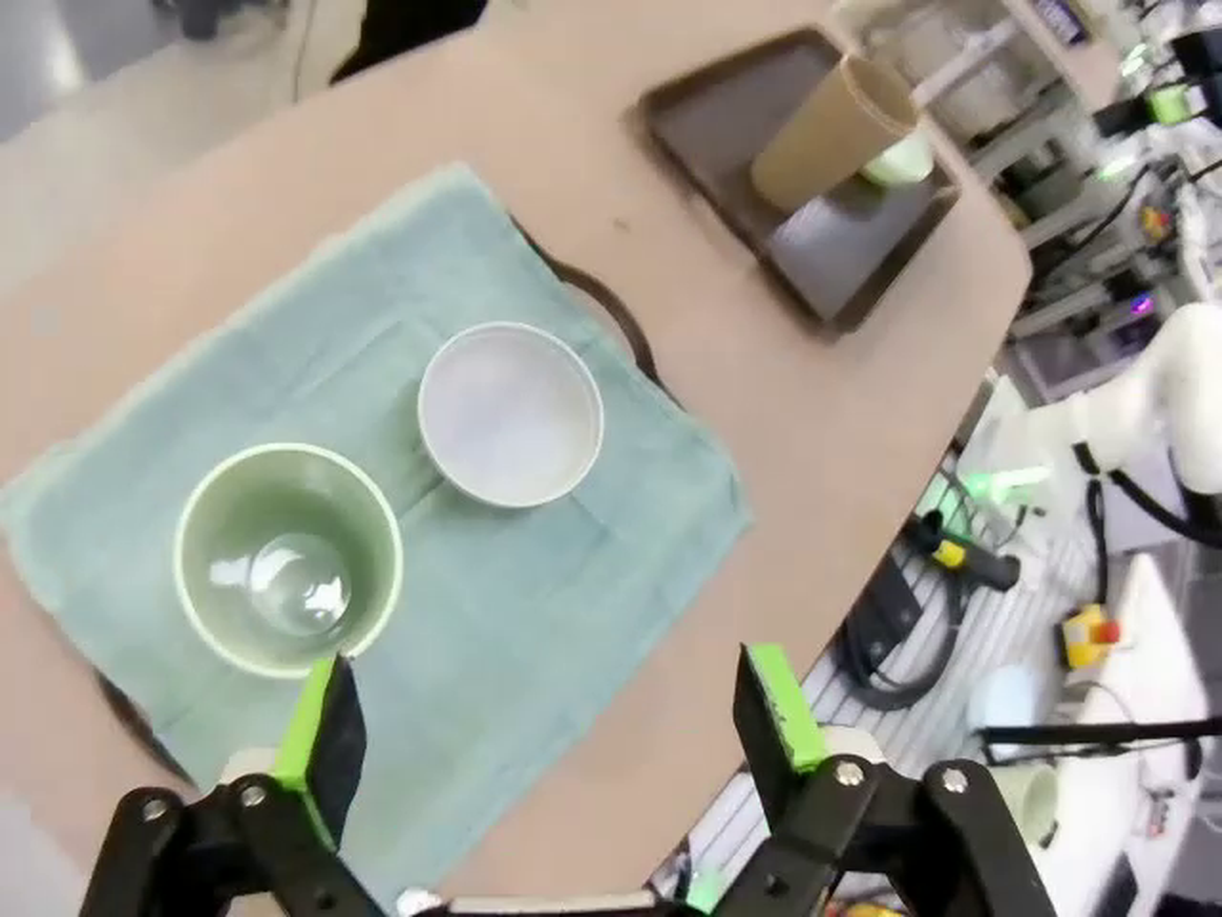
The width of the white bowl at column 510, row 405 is 112 mm.
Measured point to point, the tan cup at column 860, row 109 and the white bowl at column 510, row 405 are 357 mm apart.
